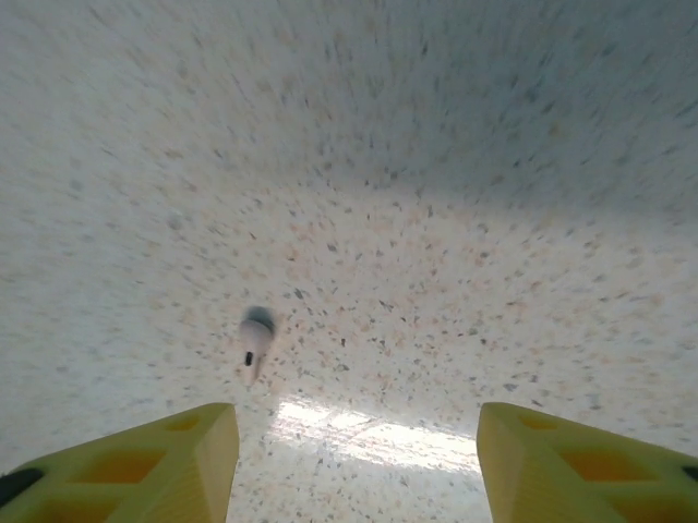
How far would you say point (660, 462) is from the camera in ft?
0.21

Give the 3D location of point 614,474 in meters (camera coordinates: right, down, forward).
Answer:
(0.043, 0.034, 0.069)

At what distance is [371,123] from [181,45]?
0.328 ft

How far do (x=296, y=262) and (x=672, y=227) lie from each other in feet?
0.48

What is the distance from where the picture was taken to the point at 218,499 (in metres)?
0.08

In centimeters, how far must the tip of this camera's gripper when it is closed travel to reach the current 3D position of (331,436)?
11.4

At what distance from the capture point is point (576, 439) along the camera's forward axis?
72mm

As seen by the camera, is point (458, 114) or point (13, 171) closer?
point (458, 114)

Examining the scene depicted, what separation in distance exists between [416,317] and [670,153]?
0.359 ft

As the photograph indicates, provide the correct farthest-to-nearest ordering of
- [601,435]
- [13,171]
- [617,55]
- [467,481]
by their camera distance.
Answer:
[13,171] → [467,481] → [617,55] → [601,435]

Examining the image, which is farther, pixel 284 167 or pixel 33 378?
pixel 33 378

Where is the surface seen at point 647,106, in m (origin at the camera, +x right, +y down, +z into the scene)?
(0.104, -0.056, 0.148)

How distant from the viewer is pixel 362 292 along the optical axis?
18.6 cm

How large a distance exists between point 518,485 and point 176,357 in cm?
18.8

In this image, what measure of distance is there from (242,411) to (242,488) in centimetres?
4.2

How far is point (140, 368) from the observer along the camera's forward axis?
0.23m

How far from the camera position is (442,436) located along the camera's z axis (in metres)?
0.18

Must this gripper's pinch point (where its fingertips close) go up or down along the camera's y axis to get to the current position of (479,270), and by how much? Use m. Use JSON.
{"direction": "up", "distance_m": 0.033}

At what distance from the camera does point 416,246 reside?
17.7cm

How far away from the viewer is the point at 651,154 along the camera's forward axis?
15.0 cm

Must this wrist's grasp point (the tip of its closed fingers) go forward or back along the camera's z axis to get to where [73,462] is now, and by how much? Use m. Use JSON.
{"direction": "back", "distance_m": 0.027}

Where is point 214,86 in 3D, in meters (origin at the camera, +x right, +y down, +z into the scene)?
(-0.063, -0.082, 0.195)

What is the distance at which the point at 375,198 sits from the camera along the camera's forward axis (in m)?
0.18

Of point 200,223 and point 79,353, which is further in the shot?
point 79,353

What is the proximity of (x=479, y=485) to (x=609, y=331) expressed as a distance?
0.274 ft

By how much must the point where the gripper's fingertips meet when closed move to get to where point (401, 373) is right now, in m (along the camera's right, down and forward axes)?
(0.021, 0.012, 0.092)

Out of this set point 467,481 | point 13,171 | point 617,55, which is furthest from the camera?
point 13,171
